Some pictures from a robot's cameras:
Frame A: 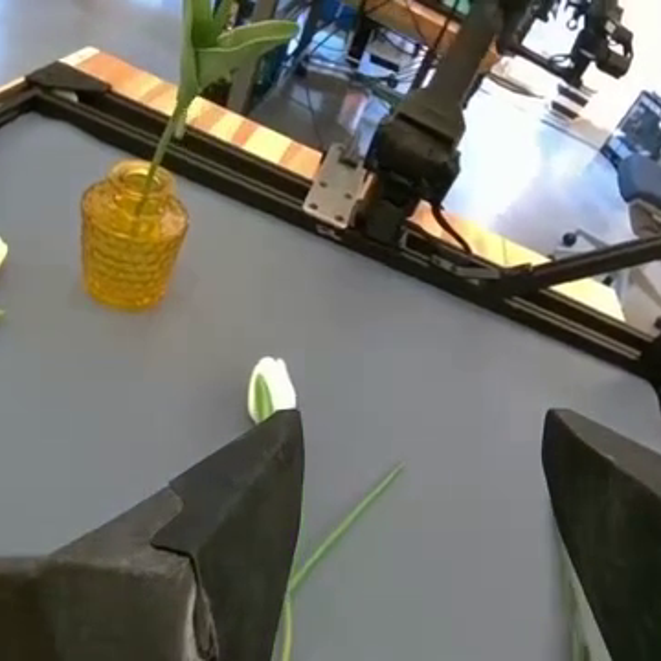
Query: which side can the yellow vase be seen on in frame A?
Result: left
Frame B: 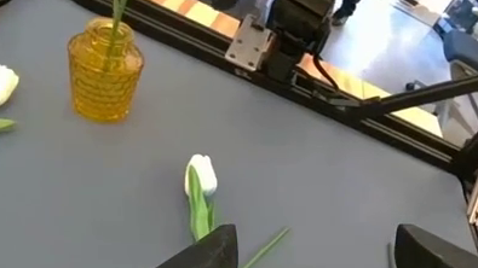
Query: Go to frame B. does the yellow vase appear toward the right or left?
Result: left
